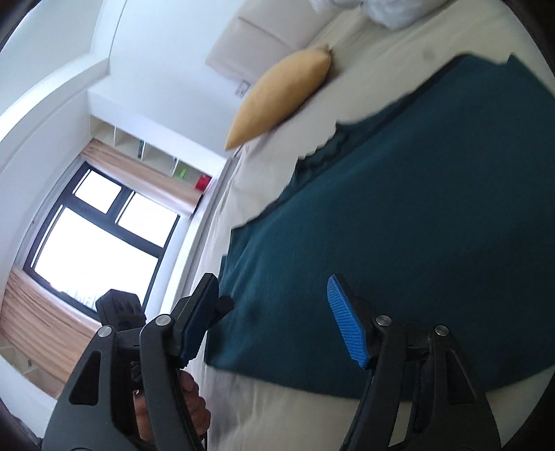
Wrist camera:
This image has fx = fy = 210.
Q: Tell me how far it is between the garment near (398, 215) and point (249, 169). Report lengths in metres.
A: 0.519 metres
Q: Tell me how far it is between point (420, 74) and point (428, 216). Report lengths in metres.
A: 0.177 metres
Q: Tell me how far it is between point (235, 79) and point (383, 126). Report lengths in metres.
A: 1.776 metres
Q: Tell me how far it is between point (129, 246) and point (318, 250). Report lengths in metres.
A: 2.403 metres
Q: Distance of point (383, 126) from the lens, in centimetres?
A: 17.8 centimetres
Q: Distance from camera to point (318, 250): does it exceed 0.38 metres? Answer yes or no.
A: no
